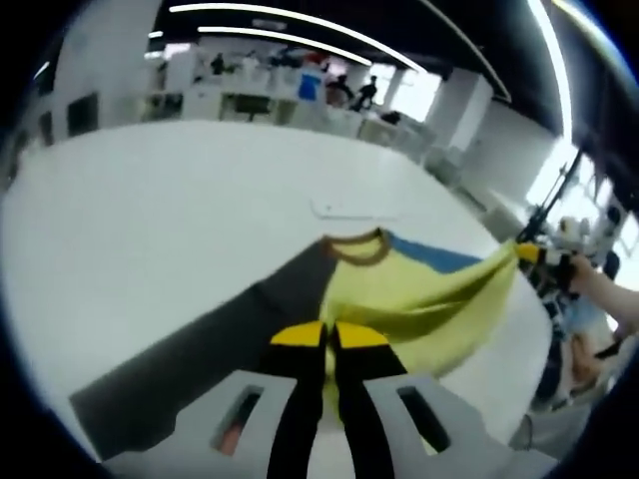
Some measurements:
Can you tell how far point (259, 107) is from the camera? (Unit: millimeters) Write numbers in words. Two thousand four hundred ninety millimetres.
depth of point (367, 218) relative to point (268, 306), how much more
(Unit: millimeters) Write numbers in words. Two hundred twenty-one millimetres.
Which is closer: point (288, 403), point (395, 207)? Point (288, 403).
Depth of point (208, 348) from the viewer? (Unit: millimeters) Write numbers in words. One hundred seventy millimetres.
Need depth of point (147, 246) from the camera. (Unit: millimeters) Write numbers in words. Two hundred twenty-four millimetres.
